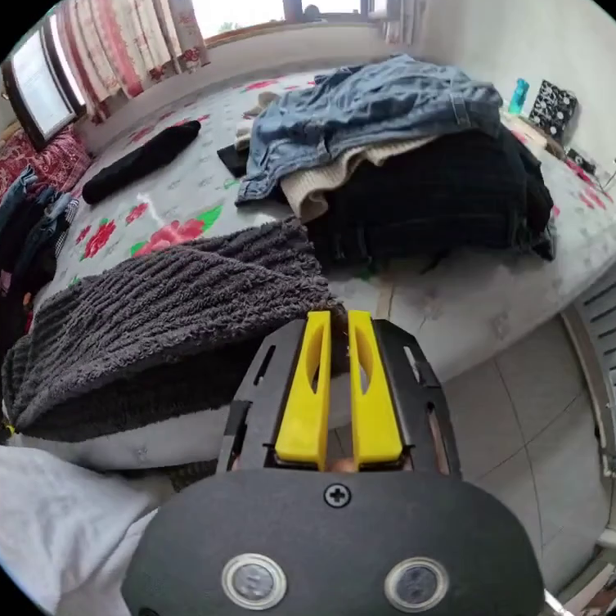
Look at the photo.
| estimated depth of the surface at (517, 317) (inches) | 9.9 |
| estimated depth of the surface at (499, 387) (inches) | 29.9 |
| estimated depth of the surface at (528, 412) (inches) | 26.4 |
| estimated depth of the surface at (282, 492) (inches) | 1.7 |
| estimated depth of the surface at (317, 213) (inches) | 11.8 |
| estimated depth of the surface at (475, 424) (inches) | 28.7 |
